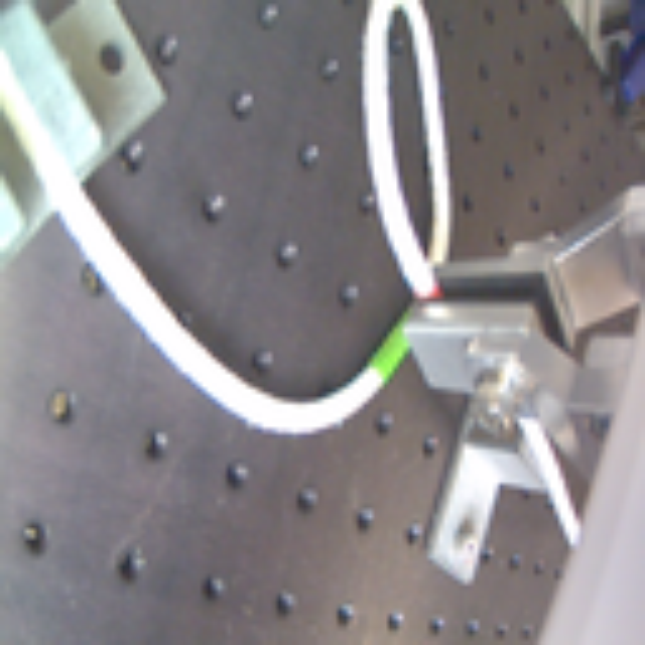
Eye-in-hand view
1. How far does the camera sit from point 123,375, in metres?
around 0.126 meters
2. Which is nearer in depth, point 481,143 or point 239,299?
point 239,299
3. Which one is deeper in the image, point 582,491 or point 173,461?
point 582,491
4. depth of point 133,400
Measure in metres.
around 0.127 meters
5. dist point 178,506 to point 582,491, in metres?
around 0.225 meters
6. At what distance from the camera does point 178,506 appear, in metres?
around 0.133 meters
